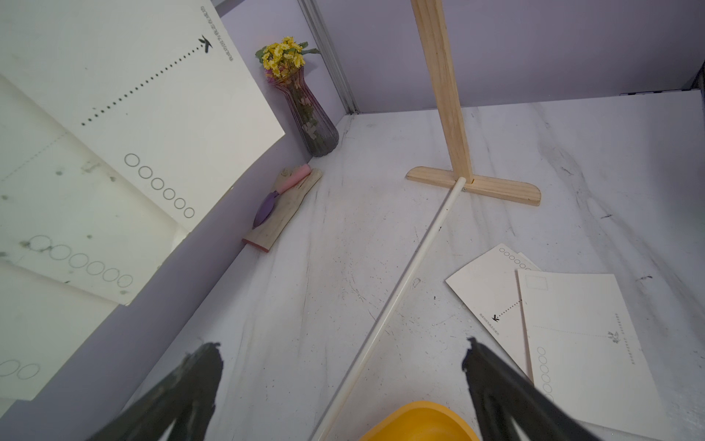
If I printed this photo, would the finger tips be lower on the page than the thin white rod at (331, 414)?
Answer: No.
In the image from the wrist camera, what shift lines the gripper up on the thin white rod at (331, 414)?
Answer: Left: 1.9 centimetres / down: 25.3 centimetres.
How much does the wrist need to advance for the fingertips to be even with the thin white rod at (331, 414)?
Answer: Around 10.7 centimetres.
